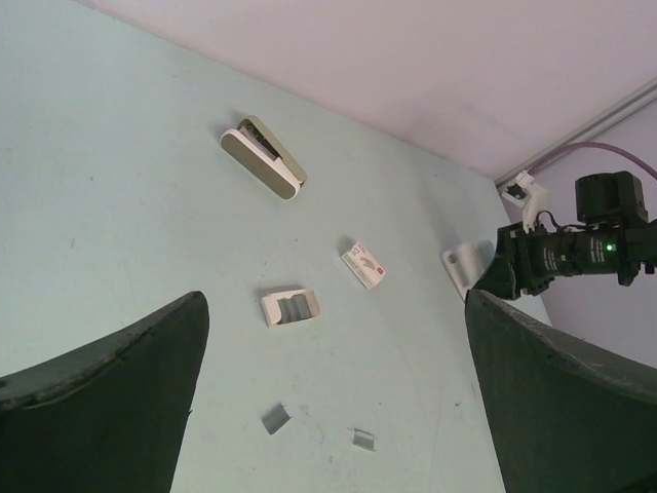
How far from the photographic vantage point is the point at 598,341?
0.805 m

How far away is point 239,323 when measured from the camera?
420 mm

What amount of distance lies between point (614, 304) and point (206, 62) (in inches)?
31.35

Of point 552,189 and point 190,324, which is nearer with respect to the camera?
point 190,324

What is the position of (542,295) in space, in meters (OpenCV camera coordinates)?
(0.443, 0.101, 0.896)

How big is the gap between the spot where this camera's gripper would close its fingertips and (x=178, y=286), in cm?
28.5

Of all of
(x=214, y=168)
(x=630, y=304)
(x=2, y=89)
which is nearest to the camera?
(x=2, y=89)

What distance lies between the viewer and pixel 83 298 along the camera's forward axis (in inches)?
13.60

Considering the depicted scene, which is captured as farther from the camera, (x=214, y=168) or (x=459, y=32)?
(x=459, y=32)

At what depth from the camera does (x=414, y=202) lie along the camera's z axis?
71.7 centimetres

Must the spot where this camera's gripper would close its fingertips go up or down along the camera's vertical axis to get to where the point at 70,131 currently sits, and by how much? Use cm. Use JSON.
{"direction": "up", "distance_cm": 12.1}

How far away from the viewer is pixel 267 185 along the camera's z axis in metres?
0.525

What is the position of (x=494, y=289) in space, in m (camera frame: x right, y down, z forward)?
(0.226, 0.058, 0.594)

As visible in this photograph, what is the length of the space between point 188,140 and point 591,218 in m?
0.470

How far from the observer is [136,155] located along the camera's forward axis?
17.00 inches

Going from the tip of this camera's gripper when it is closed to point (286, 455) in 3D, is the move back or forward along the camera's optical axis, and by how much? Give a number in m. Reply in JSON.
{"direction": "forward", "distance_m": 0.239}

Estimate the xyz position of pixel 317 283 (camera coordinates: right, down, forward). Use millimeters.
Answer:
(-12, 43, 505)

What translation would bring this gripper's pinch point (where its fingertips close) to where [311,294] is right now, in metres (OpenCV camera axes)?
(-0.021, 0.033, 0.322)

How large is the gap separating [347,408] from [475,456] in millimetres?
206

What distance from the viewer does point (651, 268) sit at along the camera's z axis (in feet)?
1.564

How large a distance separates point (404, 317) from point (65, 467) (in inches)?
20.52

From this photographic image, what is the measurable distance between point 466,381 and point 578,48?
543mm

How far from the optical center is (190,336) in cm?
13.1

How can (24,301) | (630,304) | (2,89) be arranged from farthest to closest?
(630,304)
(2,89)
(24,301)

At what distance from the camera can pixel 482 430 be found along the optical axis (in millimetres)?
566

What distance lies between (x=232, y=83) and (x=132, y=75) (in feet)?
0.427
